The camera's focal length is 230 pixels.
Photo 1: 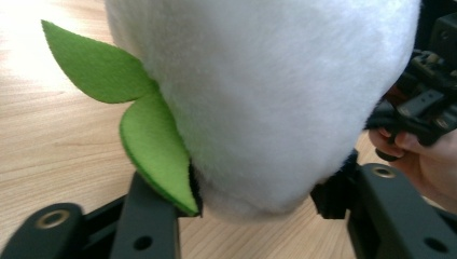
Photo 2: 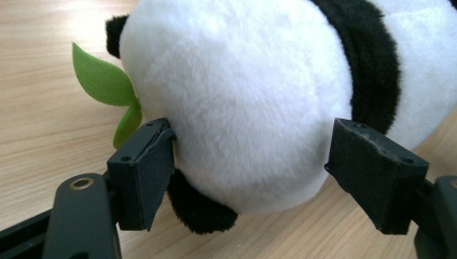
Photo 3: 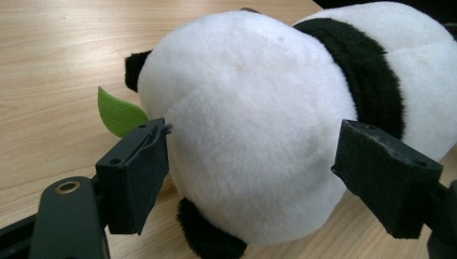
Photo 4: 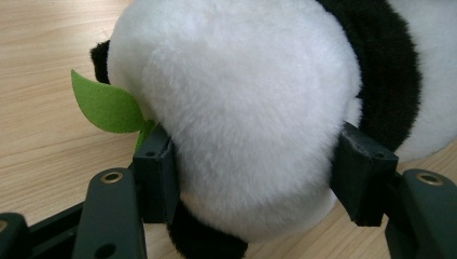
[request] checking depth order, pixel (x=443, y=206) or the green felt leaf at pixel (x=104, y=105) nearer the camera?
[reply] Pixel (x=443, y=206)
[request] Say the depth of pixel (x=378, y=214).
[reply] About 7.1 cm
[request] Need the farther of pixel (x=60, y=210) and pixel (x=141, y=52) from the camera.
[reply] Pixel (x=60, y=210)
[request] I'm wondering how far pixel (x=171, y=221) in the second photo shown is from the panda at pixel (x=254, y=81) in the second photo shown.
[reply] About 9.9 cm
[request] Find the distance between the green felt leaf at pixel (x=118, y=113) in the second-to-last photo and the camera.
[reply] About 15.0 cm
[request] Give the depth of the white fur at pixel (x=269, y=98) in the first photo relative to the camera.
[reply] About 5.9 cm
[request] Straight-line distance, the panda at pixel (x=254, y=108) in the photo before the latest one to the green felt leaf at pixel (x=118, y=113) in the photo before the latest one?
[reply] About 9.1 cm
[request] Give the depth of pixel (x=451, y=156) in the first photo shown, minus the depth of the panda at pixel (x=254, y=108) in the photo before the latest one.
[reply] 6.9 cm
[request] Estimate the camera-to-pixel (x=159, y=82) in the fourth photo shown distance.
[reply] About 9.7 cm
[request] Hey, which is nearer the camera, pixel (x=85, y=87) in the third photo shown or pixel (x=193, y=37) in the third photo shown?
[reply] Pixel (x=193, y=37) in the third photo shown
